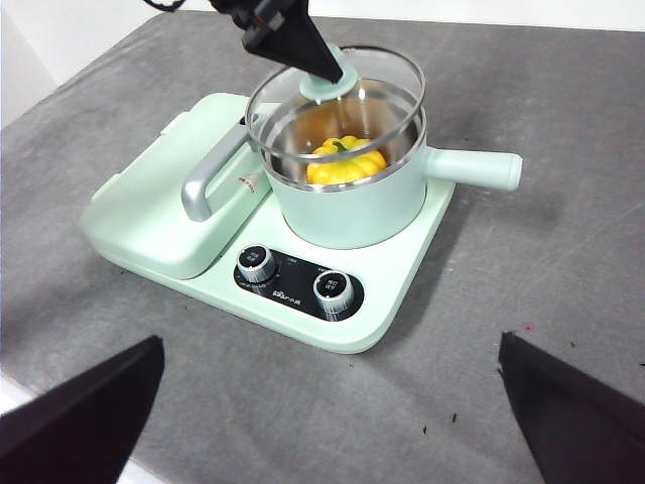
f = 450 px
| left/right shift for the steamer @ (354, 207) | right: 0.8in |
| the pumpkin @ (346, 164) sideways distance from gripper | right: 0.5in |
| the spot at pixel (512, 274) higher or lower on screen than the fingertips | higher |
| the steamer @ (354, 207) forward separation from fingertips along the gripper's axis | 10.8in |
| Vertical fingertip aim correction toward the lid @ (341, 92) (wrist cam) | up |
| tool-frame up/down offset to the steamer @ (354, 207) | down: 1.7in |
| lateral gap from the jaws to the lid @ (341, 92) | right: 0.4in |
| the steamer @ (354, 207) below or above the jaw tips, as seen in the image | above |
